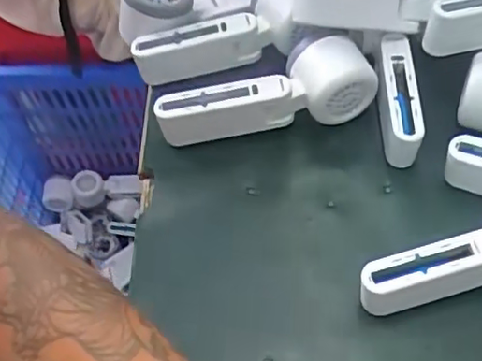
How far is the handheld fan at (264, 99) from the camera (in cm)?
46.4
